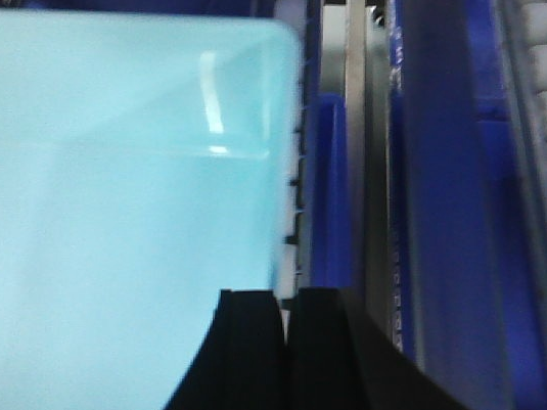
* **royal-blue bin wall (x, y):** [447, 194]
